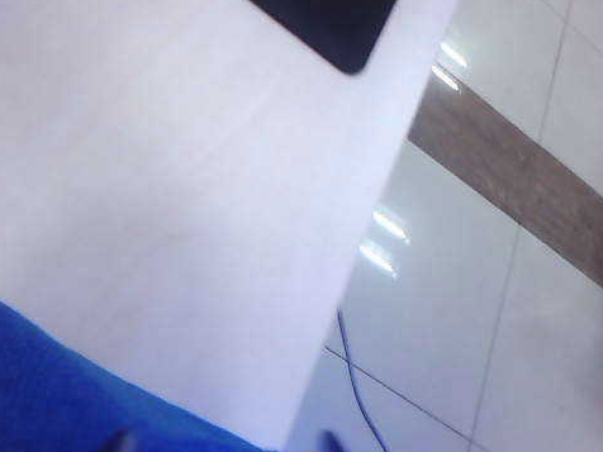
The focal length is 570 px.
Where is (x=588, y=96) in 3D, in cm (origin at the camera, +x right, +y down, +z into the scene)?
(103.2, -46.7, 210.7)

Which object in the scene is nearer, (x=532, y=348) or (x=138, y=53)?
(x=138, y=53)

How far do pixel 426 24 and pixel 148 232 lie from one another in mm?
290

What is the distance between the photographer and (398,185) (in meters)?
1.531

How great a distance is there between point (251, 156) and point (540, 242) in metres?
1.586

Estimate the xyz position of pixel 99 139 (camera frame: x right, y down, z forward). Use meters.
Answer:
(-0.106, -0.045, 0.296)

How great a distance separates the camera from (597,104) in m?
2.122

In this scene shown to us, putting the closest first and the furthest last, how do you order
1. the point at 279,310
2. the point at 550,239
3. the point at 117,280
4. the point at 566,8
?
the point at 117,280 < the point at 279,310 < the point at 550,239 < the point at 566,8

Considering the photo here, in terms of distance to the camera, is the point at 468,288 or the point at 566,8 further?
the point at 566,8

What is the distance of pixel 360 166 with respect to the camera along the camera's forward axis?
381 millimetres

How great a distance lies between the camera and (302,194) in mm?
351

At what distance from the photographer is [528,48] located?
6.600 ft

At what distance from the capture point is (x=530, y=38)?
2033 millimetres

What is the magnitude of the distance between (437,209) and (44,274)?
1.400 meters

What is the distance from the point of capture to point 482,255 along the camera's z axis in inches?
63.26

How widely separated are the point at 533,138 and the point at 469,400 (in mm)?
899

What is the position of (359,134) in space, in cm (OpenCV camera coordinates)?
(3.9, -6.2, 38.8)

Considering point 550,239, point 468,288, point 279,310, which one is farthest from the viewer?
point 550,239

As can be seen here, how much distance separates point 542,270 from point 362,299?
65.3 cm

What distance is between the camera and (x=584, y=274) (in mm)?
1801

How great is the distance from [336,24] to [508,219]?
1.431 metres

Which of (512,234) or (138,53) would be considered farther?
(512,234)

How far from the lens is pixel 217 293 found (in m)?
0.305
